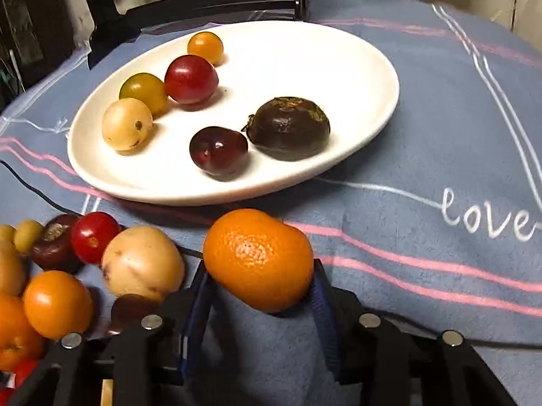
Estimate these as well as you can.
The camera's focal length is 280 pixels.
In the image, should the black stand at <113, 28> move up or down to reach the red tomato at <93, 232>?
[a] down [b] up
a
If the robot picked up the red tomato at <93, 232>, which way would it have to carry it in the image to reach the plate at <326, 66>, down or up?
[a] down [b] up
b
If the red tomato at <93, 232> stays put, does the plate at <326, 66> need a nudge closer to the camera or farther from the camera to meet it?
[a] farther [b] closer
b
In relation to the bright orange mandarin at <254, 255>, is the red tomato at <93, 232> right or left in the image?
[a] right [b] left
b
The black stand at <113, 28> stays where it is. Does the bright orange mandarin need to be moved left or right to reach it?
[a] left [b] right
a
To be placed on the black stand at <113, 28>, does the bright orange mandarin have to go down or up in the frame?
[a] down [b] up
b
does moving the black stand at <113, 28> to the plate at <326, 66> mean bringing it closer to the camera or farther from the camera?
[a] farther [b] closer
b
